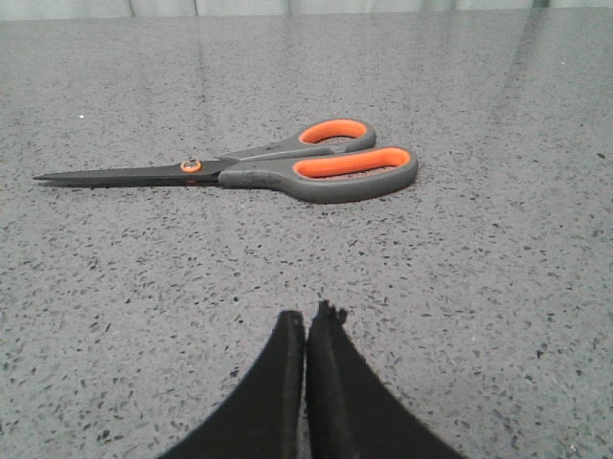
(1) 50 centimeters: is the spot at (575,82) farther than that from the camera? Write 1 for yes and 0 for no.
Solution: 0
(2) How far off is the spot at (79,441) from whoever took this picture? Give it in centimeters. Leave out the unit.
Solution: 14.1
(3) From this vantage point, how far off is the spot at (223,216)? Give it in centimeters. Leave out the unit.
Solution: 23.2
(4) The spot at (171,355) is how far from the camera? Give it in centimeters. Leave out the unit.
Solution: 16.5
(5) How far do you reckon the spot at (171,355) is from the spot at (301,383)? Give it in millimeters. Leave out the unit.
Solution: 92
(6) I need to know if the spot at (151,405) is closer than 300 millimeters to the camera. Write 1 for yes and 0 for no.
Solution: 1
